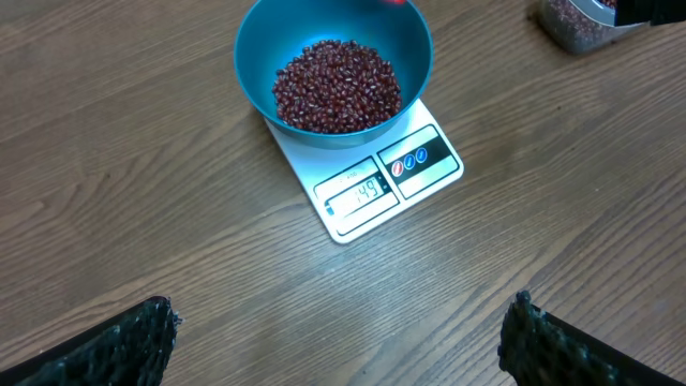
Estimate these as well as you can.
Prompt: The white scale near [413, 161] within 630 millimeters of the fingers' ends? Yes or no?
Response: yes

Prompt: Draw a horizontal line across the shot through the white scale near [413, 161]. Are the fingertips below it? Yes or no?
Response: yes

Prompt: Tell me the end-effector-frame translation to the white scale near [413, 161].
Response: right: 69 millimeters, down: 53 millimeters, forward: 260 millimeters

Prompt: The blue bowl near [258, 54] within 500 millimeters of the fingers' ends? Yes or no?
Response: yes

